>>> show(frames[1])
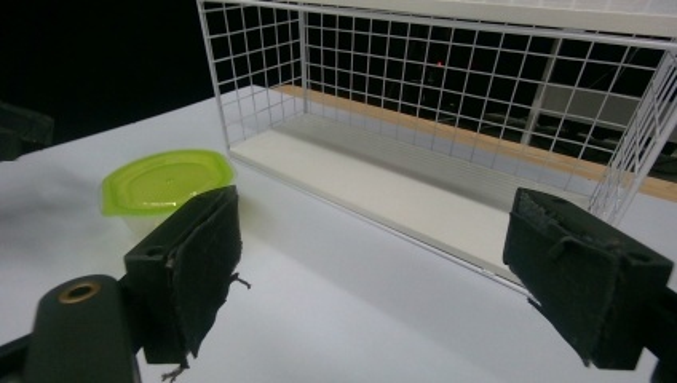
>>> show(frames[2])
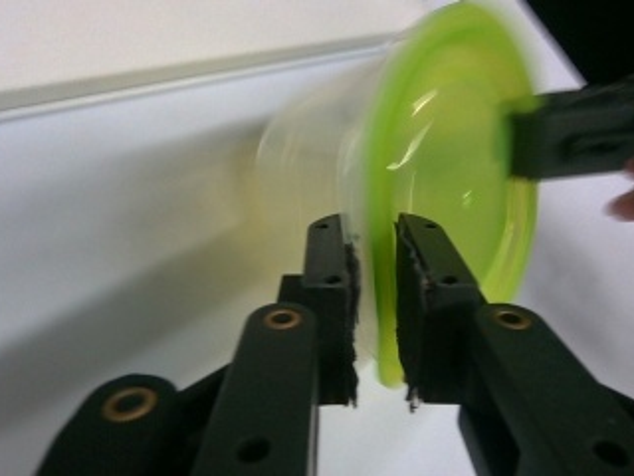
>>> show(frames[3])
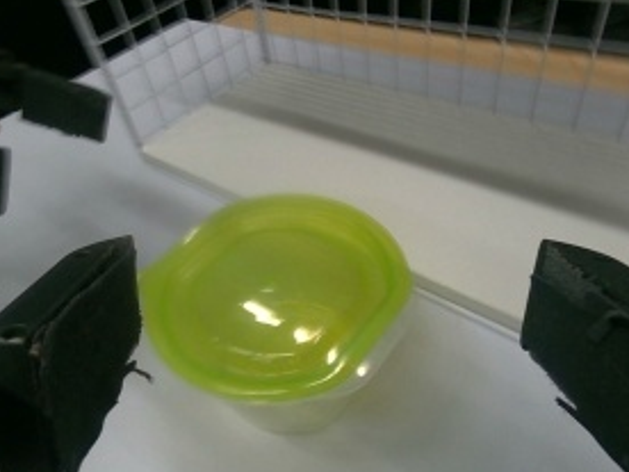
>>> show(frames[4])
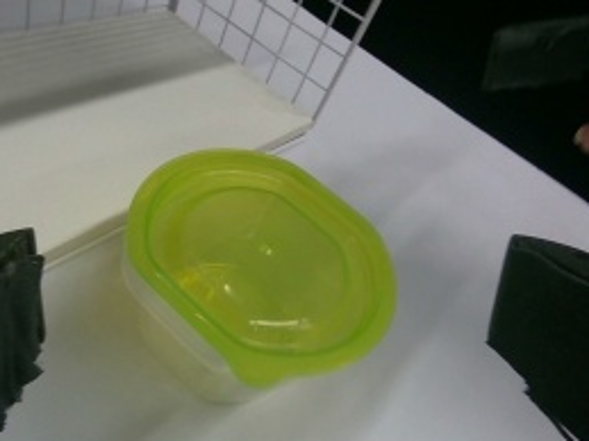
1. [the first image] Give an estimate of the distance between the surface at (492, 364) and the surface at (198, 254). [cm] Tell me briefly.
About 22.4 cm apart.
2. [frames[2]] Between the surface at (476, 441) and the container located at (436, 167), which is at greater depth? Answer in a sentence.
It would be the container located at (436, 167).
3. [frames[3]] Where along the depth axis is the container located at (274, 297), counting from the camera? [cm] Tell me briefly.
Around 20.5 cm.
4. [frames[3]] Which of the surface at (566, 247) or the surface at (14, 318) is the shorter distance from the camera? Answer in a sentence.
The surface at (14, 318) is nearer.
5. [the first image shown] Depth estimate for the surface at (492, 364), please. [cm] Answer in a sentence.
I'd estimate 22.6 cm.
